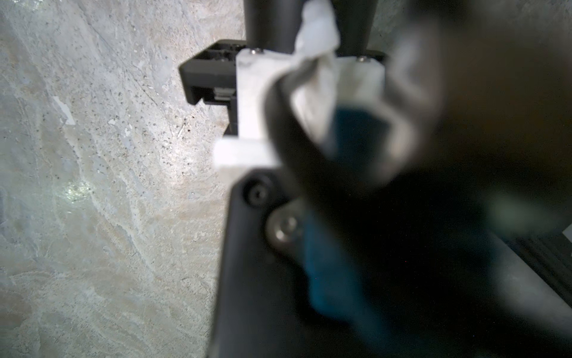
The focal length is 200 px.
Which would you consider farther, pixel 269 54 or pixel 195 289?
pixel 195 289

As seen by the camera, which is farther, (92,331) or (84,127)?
(92,331)

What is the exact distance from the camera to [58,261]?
182 millimetres

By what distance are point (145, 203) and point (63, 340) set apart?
6.65 inches

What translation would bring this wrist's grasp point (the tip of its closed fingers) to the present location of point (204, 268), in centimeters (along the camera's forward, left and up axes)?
(8.9, 8.0, -2.8)

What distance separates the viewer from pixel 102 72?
150mm

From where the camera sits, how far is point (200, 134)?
6.31 inches

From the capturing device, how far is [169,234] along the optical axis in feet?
0.582

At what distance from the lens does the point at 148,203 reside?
17.1cm

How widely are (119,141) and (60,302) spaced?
163mm

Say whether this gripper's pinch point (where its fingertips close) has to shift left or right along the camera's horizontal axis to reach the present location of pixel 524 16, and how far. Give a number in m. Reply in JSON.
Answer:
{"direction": "right", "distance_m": 0.166}

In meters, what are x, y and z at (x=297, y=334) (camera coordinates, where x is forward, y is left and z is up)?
(0.037, -0.001, -0.027)

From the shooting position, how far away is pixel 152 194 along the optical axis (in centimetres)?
17.0

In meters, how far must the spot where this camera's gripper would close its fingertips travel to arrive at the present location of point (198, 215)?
0.115

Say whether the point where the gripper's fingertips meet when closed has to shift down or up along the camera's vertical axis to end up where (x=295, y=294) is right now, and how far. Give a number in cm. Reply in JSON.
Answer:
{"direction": "up", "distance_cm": 3.5}

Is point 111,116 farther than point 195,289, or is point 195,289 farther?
point 195,289

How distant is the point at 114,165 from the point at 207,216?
0.084 m

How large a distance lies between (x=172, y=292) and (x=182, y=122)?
0.148m

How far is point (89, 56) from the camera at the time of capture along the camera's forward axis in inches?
5.80

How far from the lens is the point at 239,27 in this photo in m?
0.143

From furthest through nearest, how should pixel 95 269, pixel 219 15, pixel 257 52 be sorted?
1. pixel 95 269
2. pixel 219 15
3. pixel 257 52

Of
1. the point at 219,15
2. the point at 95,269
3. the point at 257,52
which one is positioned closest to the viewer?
the point at 257,52

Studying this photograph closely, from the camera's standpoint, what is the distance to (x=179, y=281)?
0.187 meters

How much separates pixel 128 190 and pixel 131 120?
55 millimetres

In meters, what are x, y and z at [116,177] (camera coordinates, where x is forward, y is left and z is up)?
(0.167, 0.146, -0.001)

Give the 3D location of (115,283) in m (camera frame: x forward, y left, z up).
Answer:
(0.187, 0.164, -0.093)

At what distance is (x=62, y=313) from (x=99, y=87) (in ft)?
0.671
